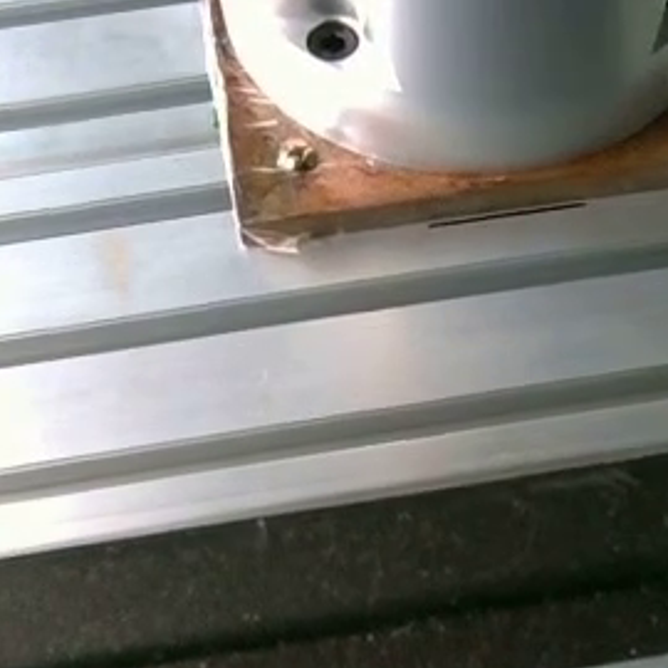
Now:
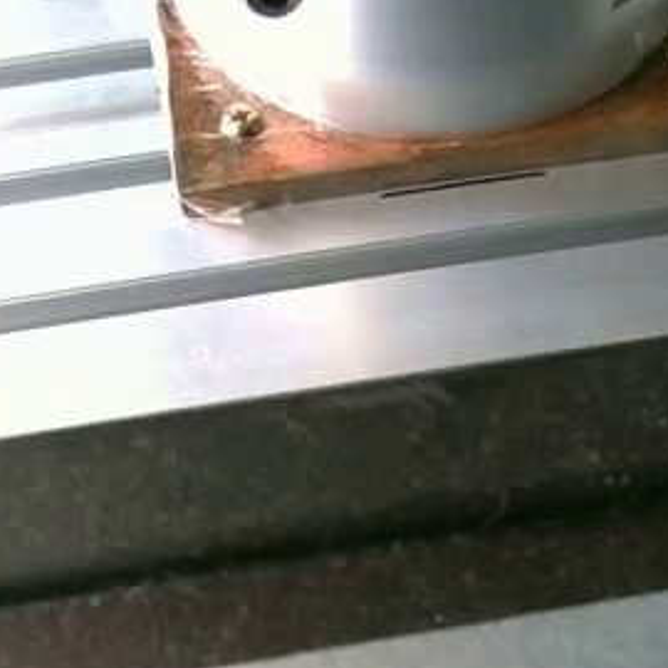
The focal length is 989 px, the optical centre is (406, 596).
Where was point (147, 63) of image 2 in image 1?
[206, 97]
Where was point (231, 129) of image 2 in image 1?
[288, 163]
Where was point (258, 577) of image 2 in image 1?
[492, 619]
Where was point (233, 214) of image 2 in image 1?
[291, 243]
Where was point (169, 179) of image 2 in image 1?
[229, 209]
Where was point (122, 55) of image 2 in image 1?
[182, 89]
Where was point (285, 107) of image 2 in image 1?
[338, 143]
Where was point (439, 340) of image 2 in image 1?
[485, 363]
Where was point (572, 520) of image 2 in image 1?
out of view
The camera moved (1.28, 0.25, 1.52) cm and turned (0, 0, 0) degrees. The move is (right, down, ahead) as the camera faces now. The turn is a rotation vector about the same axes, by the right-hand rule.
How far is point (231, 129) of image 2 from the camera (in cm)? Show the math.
In image 1: (288, 163)
Lens distortion: small
Without the rotation = (288, 163) rotated by (0, 0, 0) degrees = (288, 163)
Shift in x = 288 − 231 = 57 px
Pixels from centre = 288 − 406 = -118 px
Depth = (focal length × move right − pixels from centre × move ahead) ÷ shift = (989 × 1.28 − (-118) × 1.52) ÷ 57 = (1265.92 − (-179.36)) ÷ 57 = 1445.28 ÷ 57 = 25.4 cm
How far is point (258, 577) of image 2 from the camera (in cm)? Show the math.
In image 1: (492, 619)
Lens distortion: small
Without the rotation = (492, 619) rotated by (0, 0, 0) degrees = (492, 619)
Shift in x = 492 − 258 = 234 px
Pixels from centre = 492 − 406 = 86 px
Depth = (focal length × move right − pixels from centre × move ahead) ÷ shift = (989 × 1.28 − 86 × 1.52) ÷ 234 = (1265.92 − 130.72) ÷ 234 = 1135.2 ÷ 234 = 4.9 cm
